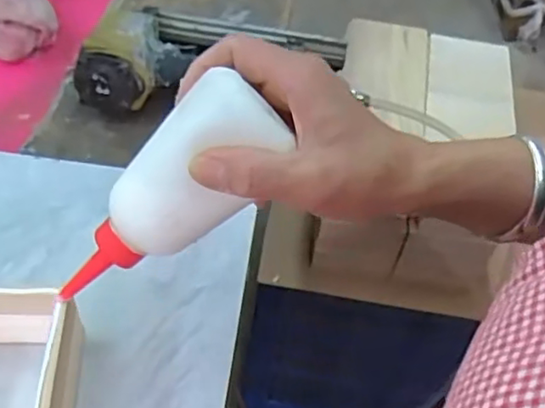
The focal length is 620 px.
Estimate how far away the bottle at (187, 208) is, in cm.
32.8
